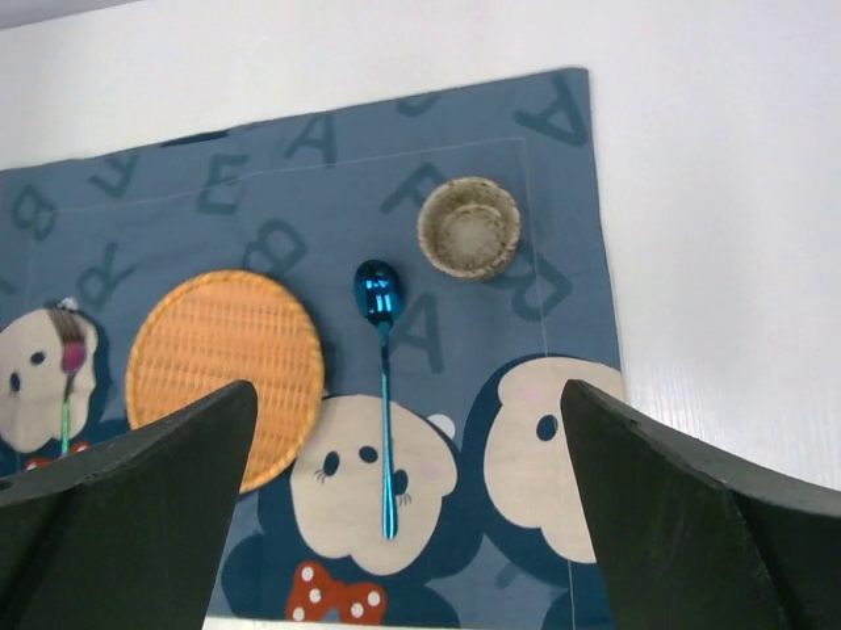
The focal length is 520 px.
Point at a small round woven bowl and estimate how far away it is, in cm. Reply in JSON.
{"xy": [468, 219], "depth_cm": 39.6}
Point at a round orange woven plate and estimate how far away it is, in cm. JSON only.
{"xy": [226, 327], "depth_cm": 42.8}
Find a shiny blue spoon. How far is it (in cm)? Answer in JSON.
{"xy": [377, 289], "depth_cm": 38.3}
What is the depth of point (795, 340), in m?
0.337
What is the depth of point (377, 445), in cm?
39.4
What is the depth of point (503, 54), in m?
0.414
